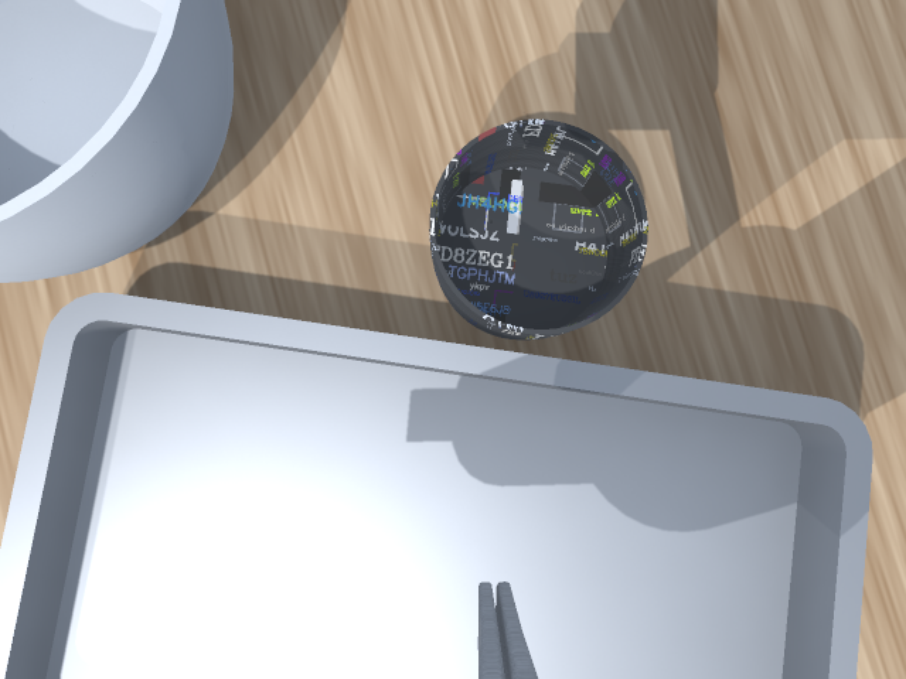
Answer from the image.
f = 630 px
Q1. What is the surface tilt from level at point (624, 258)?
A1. Roughly 88°

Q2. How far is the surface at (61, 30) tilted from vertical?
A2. Roughly 90°

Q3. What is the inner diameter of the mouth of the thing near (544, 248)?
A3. Roughly 2.1 in

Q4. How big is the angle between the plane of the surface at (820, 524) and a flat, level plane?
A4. Roughly 90°

